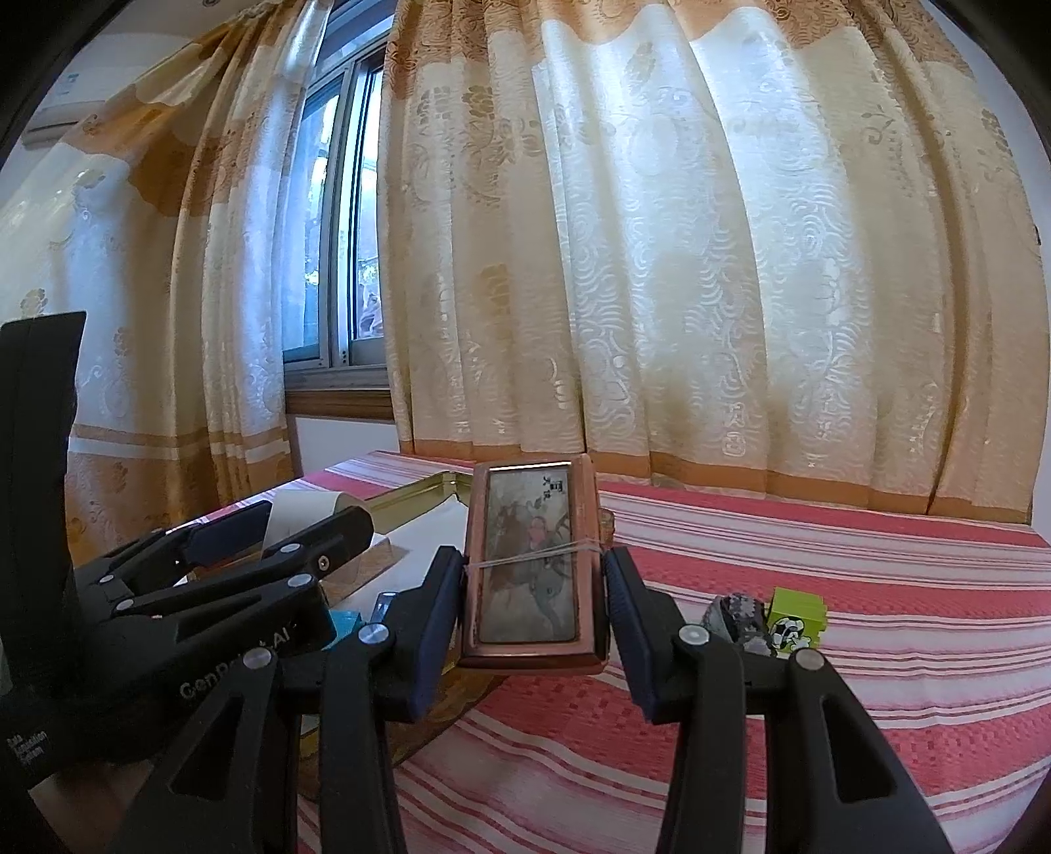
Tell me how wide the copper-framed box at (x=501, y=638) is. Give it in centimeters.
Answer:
3.9 cm
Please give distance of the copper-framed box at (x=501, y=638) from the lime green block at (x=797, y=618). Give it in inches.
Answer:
8.1 in
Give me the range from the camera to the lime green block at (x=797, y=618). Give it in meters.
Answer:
0.196 m
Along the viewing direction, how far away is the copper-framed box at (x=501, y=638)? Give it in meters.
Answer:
0.102 m
